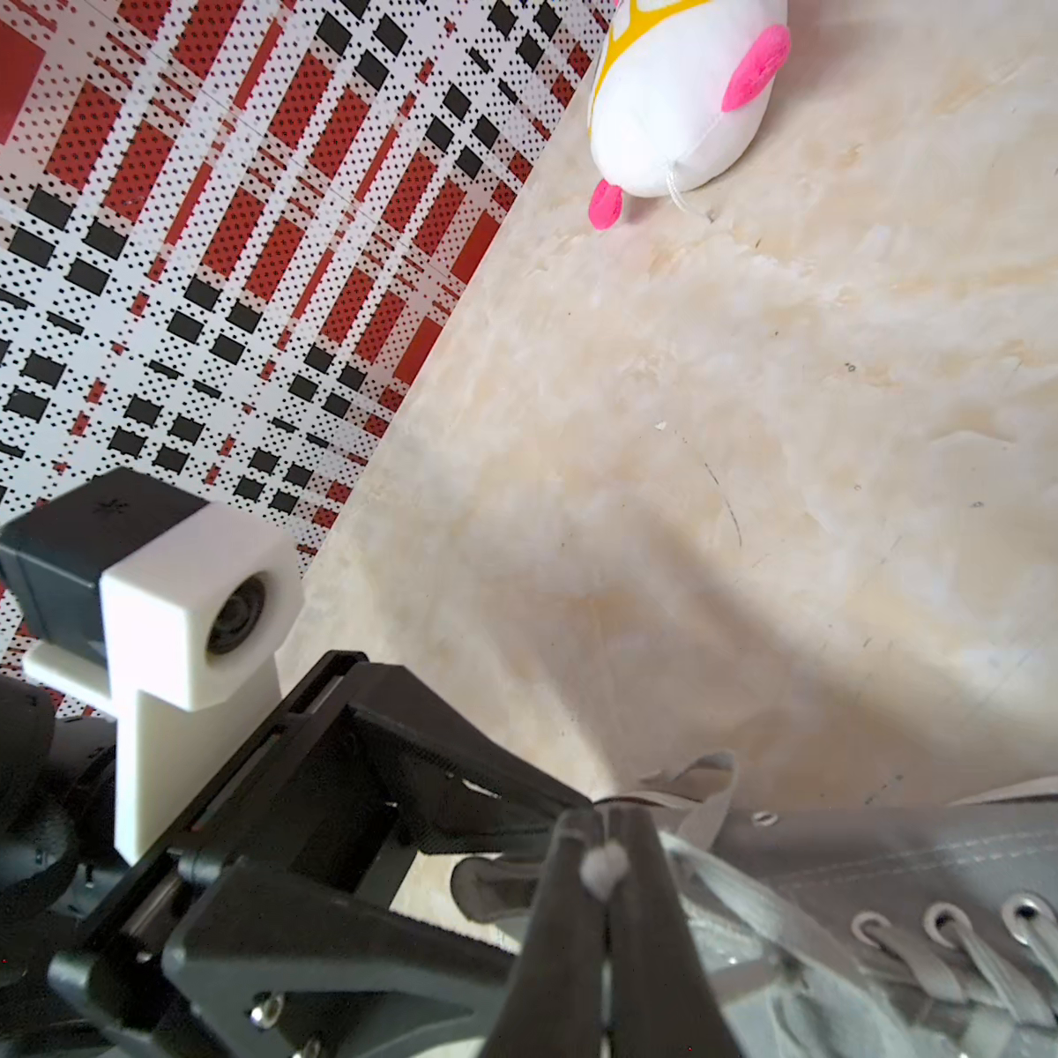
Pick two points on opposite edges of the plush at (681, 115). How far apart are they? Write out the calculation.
Real size ≈ 9.4 cm
Endpoints: (588, 115), (763, 115)
Apparent size = 763 − 588 = 175 px
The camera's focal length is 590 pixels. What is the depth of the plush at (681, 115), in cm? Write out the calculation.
Depth = focal length × real size / apparent size = 590 × 9.4 / 175 = 31.7 cm
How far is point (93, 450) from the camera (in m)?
0.51
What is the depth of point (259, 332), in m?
0.54
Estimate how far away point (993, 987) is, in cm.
12.4
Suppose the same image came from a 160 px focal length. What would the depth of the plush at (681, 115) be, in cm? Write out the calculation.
Depth = focal length × real size / apparent size = 160 × 9.4 / 175 = 8.6 cm
